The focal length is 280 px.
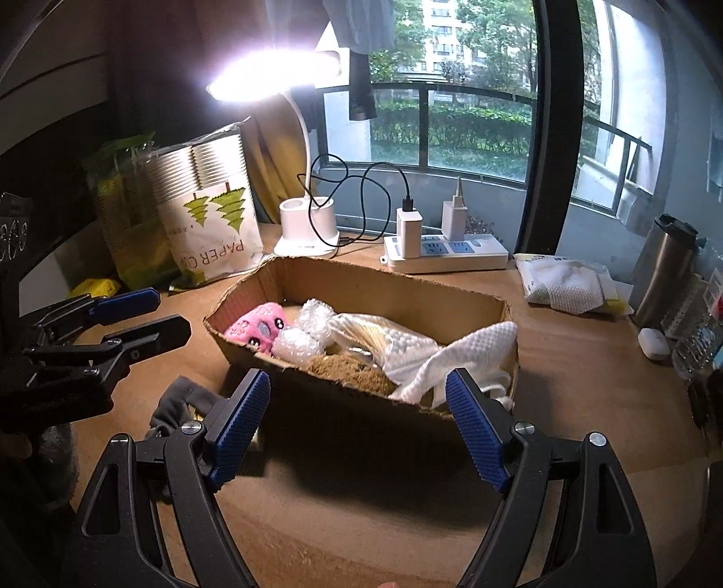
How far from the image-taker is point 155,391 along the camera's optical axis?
0.235 meters

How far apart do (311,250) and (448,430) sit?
33.8cm

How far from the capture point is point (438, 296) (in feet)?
0.848

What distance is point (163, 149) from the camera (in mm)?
261

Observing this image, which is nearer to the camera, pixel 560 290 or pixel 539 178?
pixel 560 290

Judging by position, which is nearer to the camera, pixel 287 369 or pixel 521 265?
pixel 287 369

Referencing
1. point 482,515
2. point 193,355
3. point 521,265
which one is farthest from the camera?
point 521,265

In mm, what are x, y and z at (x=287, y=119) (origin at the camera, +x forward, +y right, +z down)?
(376, -114, -284)

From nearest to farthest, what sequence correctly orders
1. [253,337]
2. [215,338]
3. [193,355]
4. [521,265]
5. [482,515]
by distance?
[482,515]
[215,338]
[253,337]
[193,355]
[521,265]

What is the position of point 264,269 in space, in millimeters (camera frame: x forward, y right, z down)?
(301, -105, -30)

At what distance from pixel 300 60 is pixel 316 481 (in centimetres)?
39.2

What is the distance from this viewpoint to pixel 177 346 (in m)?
0.132

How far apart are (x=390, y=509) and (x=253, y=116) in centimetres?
53.8

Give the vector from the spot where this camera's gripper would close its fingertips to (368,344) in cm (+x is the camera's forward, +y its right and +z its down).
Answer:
(10.4, 0.8, 0.5)

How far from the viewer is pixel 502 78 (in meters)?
0.339

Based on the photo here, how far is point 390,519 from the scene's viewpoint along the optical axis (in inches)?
5.99

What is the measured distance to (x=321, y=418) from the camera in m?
0.223

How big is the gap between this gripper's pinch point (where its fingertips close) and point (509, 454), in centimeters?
8.0

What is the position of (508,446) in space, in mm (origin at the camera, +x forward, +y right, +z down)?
(65, 45, 45)

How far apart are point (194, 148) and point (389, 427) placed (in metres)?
0.400

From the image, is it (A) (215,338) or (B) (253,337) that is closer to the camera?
(A) (215,338)

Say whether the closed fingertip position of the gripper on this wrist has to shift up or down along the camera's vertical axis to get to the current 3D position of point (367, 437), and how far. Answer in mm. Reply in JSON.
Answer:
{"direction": "down", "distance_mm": 80}

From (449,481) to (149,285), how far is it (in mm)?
499

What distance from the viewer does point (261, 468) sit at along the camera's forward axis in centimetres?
18.6

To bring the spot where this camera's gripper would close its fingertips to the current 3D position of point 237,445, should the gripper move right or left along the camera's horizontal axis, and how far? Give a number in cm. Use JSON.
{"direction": "left", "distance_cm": 4.1}

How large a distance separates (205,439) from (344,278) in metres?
0.238

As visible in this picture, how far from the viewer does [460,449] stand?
0.190 metres
